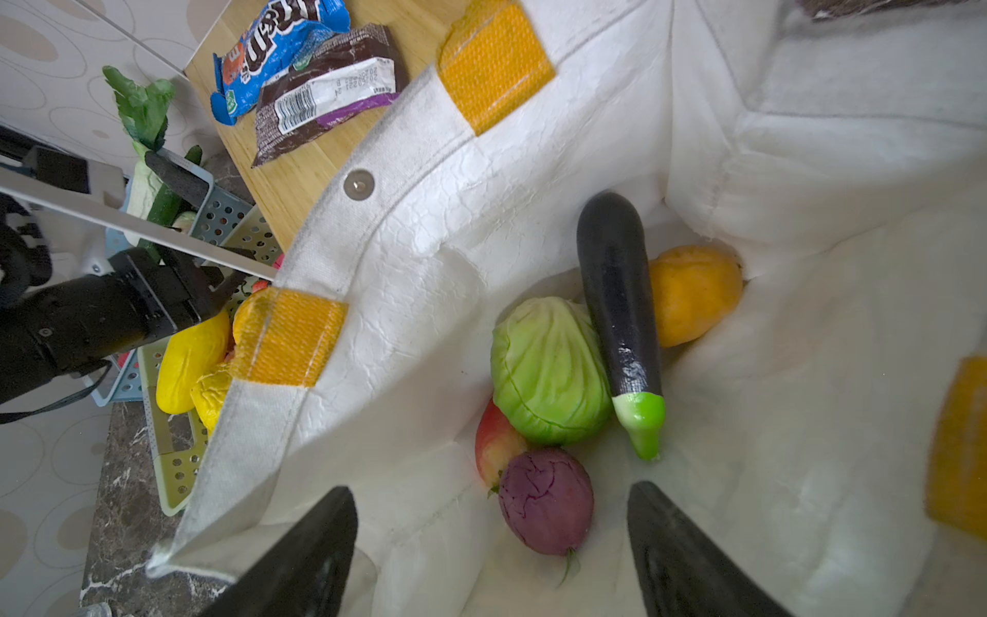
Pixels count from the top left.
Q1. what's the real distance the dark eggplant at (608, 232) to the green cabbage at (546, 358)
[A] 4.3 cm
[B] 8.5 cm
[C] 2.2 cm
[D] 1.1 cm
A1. [B] 8.5 cm

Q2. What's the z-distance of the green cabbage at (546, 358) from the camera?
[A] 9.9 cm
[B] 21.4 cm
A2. [B] 21.4 cm

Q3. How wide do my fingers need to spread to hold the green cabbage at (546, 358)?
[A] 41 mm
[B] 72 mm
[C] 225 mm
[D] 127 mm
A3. [B] 72 mm

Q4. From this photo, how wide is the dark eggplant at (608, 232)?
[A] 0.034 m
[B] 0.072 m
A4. [A] 0.034 m

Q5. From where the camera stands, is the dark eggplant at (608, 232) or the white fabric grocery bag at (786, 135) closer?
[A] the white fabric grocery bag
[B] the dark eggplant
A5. [A] the white fabric grocery bag

